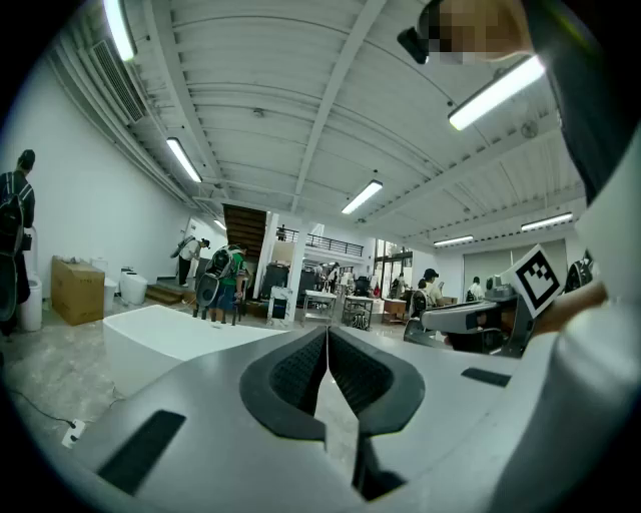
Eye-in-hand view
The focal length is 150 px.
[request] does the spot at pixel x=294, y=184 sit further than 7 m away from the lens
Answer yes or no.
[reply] no
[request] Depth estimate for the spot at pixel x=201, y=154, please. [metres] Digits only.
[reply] 1.78
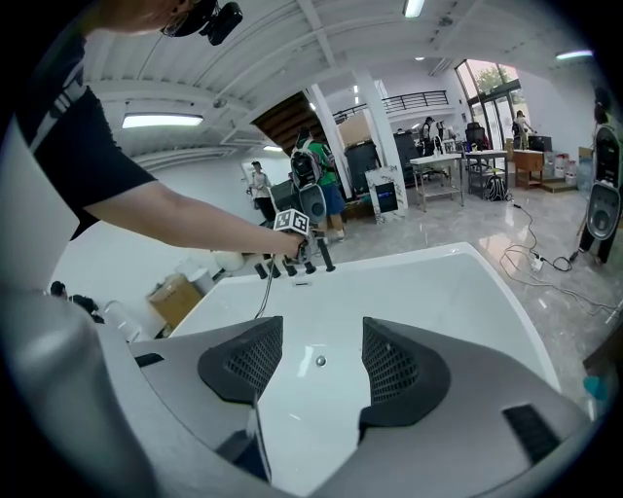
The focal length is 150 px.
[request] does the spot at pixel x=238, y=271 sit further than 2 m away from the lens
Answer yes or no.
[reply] yes
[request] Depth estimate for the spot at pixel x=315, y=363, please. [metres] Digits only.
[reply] 0.33
